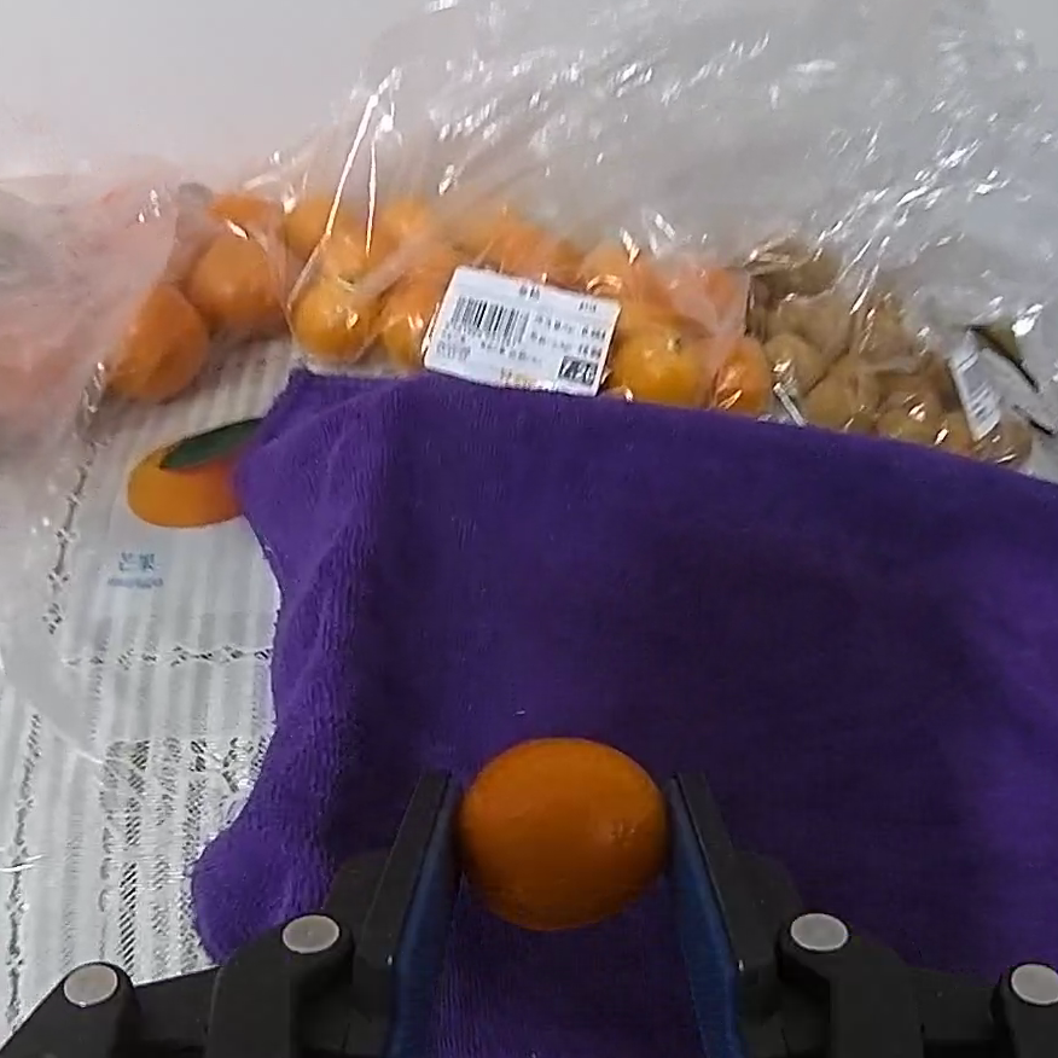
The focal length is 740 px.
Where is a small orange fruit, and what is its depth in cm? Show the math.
Pixel: (562, 826)
Edges: (547, 740), (578, 926)
Size in pixels = sqrt((578 - 547)^2 + (926 - 740)^2) = 189 px
Actual size ≈ 2.9 cm
Depth = focal length * actual size / size in pixels = 740 * 2.9 / 189 = 11.4 cm
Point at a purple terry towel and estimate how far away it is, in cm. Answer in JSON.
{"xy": [931, 691], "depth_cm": 20.3}
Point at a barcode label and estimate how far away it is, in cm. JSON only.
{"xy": [501, 331], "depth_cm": 22.5}
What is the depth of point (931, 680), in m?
0.20
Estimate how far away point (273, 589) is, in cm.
19.1
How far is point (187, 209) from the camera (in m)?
0.22
